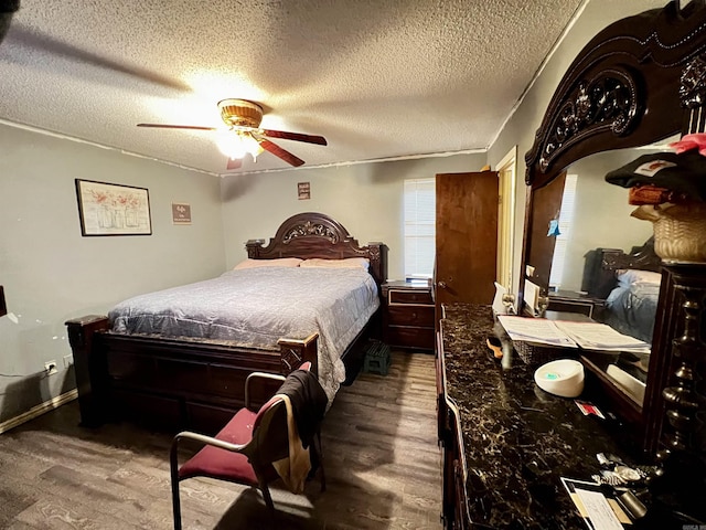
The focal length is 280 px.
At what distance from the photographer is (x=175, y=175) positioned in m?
3.73

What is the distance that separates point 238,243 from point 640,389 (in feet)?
15.5

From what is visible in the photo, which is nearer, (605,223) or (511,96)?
(605,223)

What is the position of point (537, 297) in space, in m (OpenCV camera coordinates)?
(0.95, 0.17, 1.43)

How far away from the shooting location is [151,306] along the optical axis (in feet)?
7.13

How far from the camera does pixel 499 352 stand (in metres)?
1.22

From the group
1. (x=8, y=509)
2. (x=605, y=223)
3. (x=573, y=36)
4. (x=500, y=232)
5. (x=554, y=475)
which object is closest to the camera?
(x=554, y=475)

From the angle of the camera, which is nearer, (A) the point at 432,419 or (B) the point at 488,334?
(B) the point at 488,334

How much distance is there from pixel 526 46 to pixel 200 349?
2.69 m

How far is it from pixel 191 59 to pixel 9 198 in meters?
2.16

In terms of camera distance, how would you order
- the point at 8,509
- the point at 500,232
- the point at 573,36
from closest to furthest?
the point at 573,36
the point at 8,509
the point at 500,232

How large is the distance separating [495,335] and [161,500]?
2.09 metres

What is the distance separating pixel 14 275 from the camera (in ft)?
7.63

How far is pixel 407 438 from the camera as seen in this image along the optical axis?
6.68 ft

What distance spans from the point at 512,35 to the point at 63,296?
400 centimetres

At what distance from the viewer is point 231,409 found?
1.95 meters

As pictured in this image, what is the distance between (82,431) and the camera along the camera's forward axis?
2176mm

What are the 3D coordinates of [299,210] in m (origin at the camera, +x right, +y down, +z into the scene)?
(-0.80, -0.82, 4.21)

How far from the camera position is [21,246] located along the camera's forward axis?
236 cm

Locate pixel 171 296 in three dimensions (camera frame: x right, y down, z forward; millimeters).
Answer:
(-1562, 271, 2408)

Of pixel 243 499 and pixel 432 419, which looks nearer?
pixel 243 499

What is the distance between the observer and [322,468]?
5.39ft

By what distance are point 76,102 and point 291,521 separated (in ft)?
10.1
